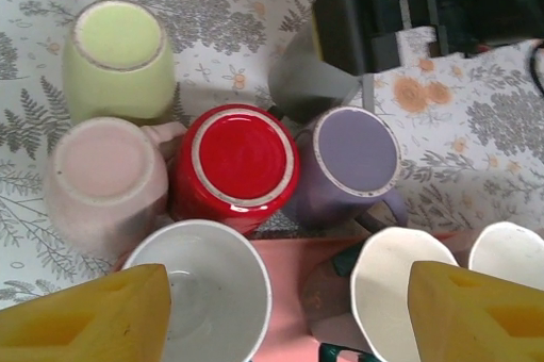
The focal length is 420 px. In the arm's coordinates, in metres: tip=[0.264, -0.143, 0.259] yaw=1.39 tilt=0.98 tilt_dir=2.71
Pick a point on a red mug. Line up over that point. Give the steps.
Red mug: at (236, 163)
Spot straight below the gripper: (171, 325)
Offset right in the image ≈ 0.022 m
Offset up in the image ≈ 0.095 m
Image right, in the arm's axes = (cos(yaw), sin(yaw)) = (cos(1.39), sin(1.39)) = (0.180, 0.984)
Image up, in the arm's axes = (-sin(yaw), cos(yaw)) = (-0.984, 0.180)
Move = offset right × image right + offset up × image up = 0.022 × (0.180, 0.984) + 0.095 × (-0.984, 0.180) = (-0.090, 0.039) m
New position = tip + move = (0.264, -0.143) + (-0.090, 0.039) = (0.174, -0.104) m
Length of the move = √((-0.090)² + 0.039²) = 0.098 m
Lined up to begin with (within 0.02 m)? 0.098 ≥ 0.02, so no
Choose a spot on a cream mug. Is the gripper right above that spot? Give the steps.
Cream mug: at (118, 56)
Spot straight below the gripper: (171, 325)
Offset right in the image ≈ -0.061 m
Offset up in the image ≈ 0.148 m
Image right, in the arm's axes = (cos(yaw), sin(yaw)) = (cos(1.39), sin(1.39)) = (0.180, 0.984)
Image up, in the arm's axes = (-sin(yaw), cos(yaw)) = (-0.984, 0.180)
Move = offset right × image right + offset up × image up = -0.061 × (0.180, 0.984) + 0.148 × (-0.984, 0.180) = (-0.157, -0.033) m
New position = tip + move = (0.264, -0.143) + (-0.157, -0.033) = (0.107, -0.176) m
Length of the move = √((-0.157)² + (-0.033)²) = 0.160 m
Lined up (within 0.02 m)? 0.160 ≥ 0.02, so no
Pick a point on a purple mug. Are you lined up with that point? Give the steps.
Purple mug: at (347, 147)
Spot straight below the gripper: (171, 325)
Offset right in the image ≈ 0.105 m
Offset up in the image ≈ 0.117 m
Image right, in the arm's axes = (cos(yaw), sin(yaw)) = (cos(1.39), sin(1.39)) = (0.180, 0.984)
Image up, in the arm's axes = (-sin(yaw), cos(yaw)) = (-0.984, 0.180)
Move = offset right × image right + offset up × image up = 0.105 × (0.180, 0.984) + 0.117 × (-0.984, 0.180) = (-0.096, 0.124) m
New position = tip + move = (0.264, -0.143) + (-0.096, 0.124) = (0.168, -0.019) m
Length of the move = √((-0.096)² + 0.124²) = 0.157 m
Lined up (within 0.02 m)? 0.157 ≥ 0.02, so no
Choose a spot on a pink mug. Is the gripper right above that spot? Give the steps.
Pink mug: at (105, 181)
Spot straight below the gripper: (171, 325)
Offset right in the image ≈ -0.054 m
Offset up in the image ≈ 0.067 m
Image right, in the arm's axes = (cos(yaw), sin(yaw)) = (cos(1.39), sin(1.39)) = (0.180, 0.984)
Image up, in the arm's axes = (-sin(yaw), cos(yaw)) = (-0.984, 0.180)
Move = offset right × image right + offset up × image up = -0.054 × (0.180, 0.984) + 0.067 × (-0.984, 0.180) = (-0.076, -0.041) m
New position = tip + move = (0.264, -0.143) + (-0.076, -0.041) = (0.188, -0.184) m
Length of the move = √((-0.076)² + (-0.041)²) = 0.086 m
Lined up (within 0.02 m)? 0.086 ≥ 0.02, so no
